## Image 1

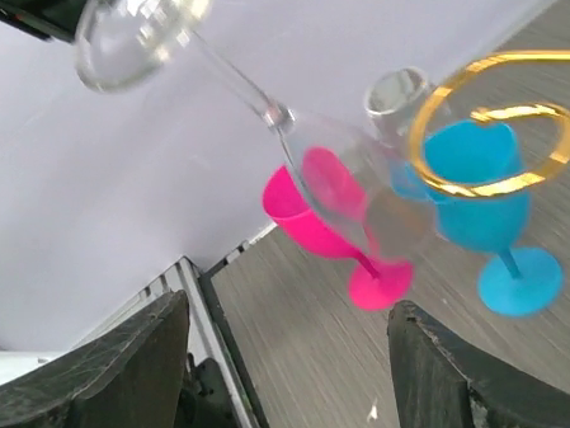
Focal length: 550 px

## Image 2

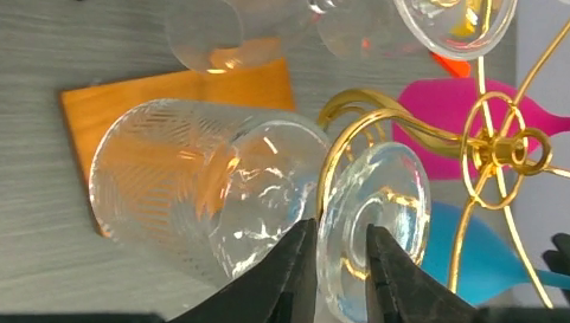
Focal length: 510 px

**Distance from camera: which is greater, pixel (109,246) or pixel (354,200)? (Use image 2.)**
Pixel (109,246).

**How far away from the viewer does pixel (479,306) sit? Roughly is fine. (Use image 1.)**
20 inches.

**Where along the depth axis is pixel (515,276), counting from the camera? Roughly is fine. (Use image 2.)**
13 inches.

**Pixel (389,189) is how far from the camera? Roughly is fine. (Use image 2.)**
7 inches.

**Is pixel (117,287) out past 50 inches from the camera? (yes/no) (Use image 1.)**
No.

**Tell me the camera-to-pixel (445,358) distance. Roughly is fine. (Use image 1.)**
4 inches.

